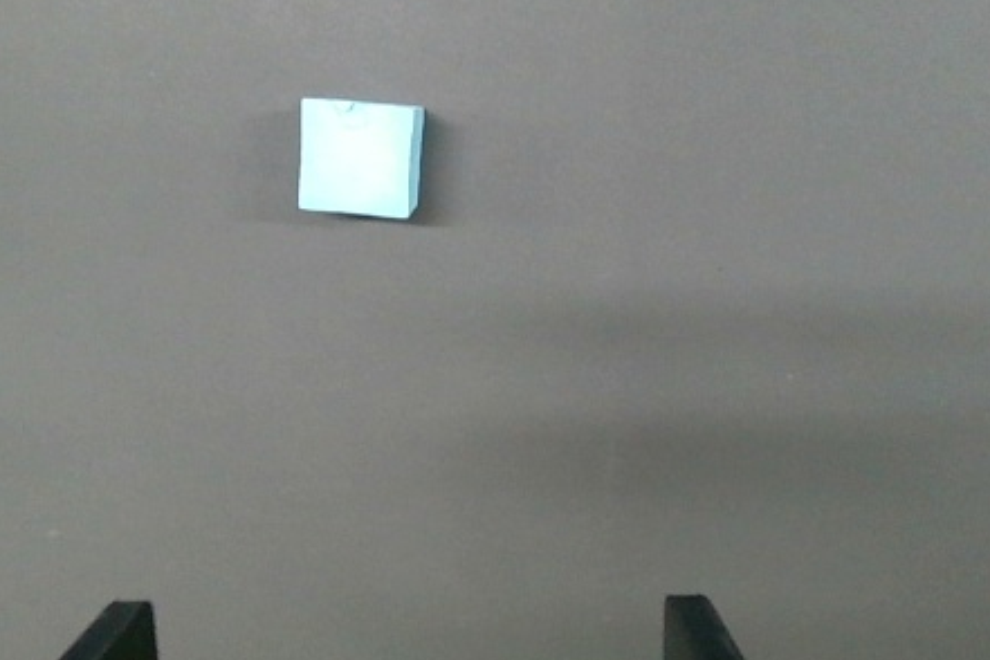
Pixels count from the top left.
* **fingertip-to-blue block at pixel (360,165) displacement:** left by 5.0 cm, up by 12.3 cm, forward by 32.6 cm
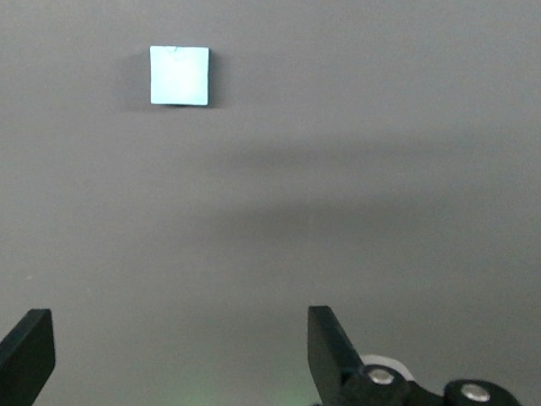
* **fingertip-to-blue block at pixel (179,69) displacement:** left by 2.2 cm, up by 14.3 cm, forward by 31.6 cm
